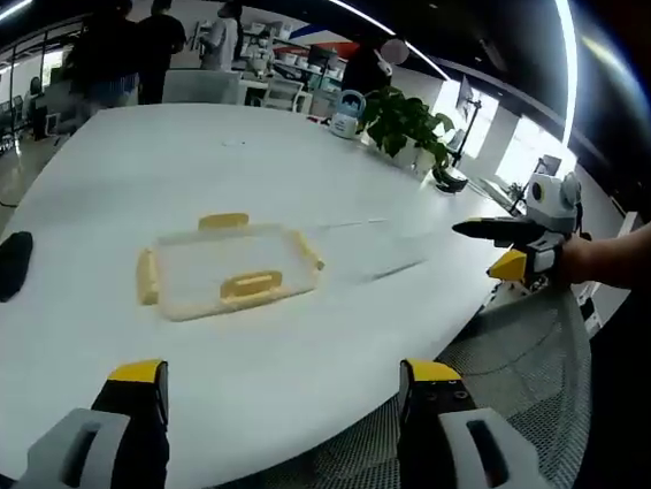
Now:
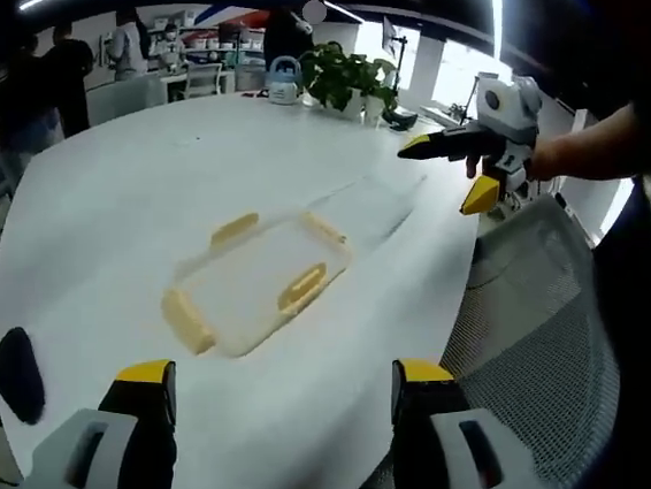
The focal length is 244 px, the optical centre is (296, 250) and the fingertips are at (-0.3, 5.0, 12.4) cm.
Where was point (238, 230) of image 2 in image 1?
[226, 224]
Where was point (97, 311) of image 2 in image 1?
[90, 245]
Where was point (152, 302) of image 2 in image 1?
[132, 254]
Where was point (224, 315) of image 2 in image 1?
[178, 285]
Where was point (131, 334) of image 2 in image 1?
[105, 270]
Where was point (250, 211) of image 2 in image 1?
[242, 211]
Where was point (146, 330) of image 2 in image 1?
[116, 272]
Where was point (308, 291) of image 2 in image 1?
[256, 293]
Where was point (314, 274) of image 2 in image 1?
[264, 279]
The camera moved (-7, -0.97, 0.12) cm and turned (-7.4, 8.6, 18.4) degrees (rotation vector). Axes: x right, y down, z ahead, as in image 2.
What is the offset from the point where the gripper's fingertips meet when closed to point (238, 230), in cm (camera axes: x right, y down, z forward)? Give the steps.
Match in image 1: (226, 224)
Lens distortion: small
Without the rotation = (226, 224) rotated by (7.4, -8.6, -18.4) degrees = (173, 221)
Disparity in x = 173 - 238 = -65 px
Pixels from centre = 173 - 296 = -123 px
Depth = (focal length * move right - pixels from centre * move ahead) / disparity = (244 * (-7) - (-123) * 0.12) / (-65) = (-1708 - (-14.76)) / (-65) = -1693.24 / (-65) = 26.0 cm
Right of the camera: about -6.4 cm
Down from the camera: about -2.1 cm
Offset = (right, down, depth) - fingertips = (-6.4, -2.1, 26.0) - (-0.3, 5.0, 12.4) = (-6.1, -7.1, 13.6) cm
Between the fingers? no
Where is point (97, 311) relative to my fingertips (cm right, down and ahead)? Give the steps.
Match in image 1: (90, 245)
Lens distortion: too large to triangulate
Estimated depth: about 17.9 cm
Right of the camera: about -20.2 cm
Down from the camera: about 6.2 cm
Offset = (right, down, depth) - fingertips = (-20.2, 6.2, 17.9) - (-0.3, 5.0, 12.4) = (-19.9, 1.2, 5.5) cm
Between the fingers? no
